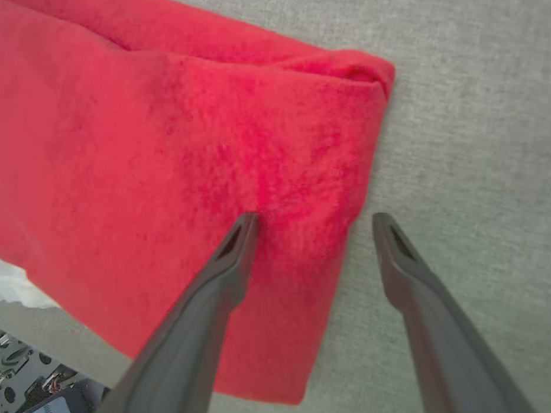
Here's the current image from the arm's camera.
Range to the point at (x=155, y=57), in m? 0.129 meters
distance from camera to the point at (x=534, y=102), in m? 0.099 meters
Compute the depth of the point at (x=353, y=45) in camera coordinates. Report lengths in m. 0.119 meters
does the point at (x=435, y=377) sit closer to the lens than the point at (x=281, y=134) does yes
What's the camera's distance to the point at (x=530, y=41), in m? 0.099 meters
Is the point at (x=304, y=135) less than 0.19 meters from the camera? yes
